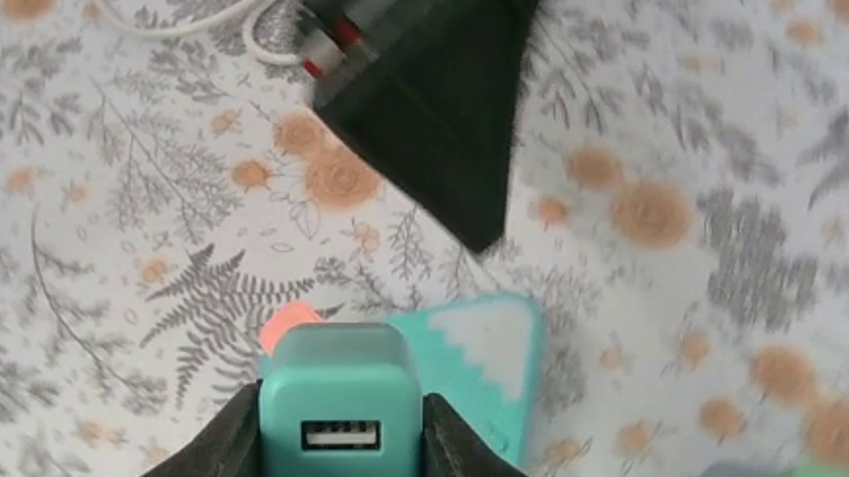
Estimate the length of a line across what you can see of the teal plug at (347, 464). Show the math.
True span ≈ 2.1 cm
Endpoints: (263, 464), (419, 464)
Span in the image = 419 − 263 = 156 px
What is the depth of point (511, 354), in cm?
34.7
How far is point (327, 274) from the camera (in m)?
0.43
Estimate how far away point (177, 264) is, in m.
0.44
